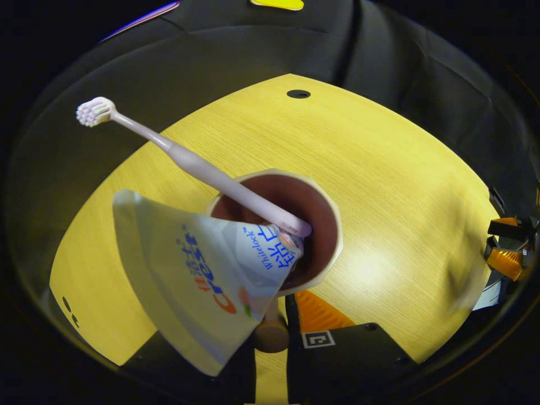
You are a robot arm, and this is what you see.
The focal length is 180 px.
### Let me know how far beyond pixel (x=408, y=296) pixel (x=363, y=147) sits along the viewing direction. (in centimeters)
10.9 centimeters

### Check whether pixel (x=291, y=201) lies at a greater depth than pixel (x=298, y=158). True or false?
false

### camera to pixel (x=404, y=231) distance pls
(in centimeters)
18.3 centimeters

### How much distance separates the camera from pixel (x=253, y=111)? (in centimeters)
31.0 centimeters

### Estimate the camera's range to pixel (x=284, y=128). (in centimeters)
27.8 centimeters

### Next, the distance between pixel (x=291, y=201) and pixel (x=298, y=158). (in centimeters)
14.6 centimeters

